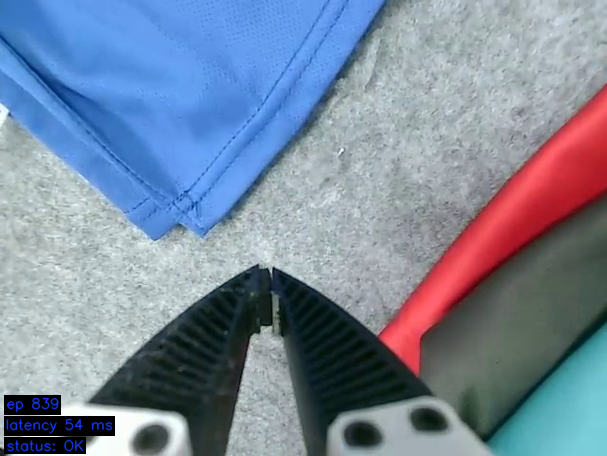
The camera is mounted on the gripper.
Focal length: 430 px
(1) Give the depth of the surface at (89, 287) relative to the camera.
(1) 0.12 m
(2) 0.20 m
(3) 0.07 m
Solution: 2
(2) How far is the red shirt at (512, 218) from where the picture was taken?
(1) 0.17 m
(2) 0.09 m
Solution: 1
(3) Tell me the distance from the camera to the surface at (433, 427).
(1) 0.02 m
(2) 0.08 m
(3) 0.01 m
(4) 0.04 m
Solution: 2
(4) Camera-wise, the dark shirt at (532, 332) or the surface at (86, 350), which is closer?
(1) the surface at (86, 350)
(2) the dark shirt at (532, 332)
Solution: 2
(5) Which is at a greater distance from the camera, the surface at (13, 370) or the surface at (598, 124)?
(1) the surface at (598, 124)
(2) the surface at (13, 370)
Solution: 2
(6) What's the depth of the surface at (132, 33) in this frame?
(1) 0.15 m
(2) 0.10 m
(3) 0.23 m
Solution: 1
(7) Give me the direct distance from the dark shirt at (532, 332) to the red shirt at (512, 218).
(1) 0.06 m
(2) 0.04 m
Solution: 2
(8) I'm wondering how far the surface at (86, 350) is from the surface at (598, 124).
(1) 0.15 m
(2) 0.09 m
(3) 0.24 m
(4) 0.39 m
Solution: 3
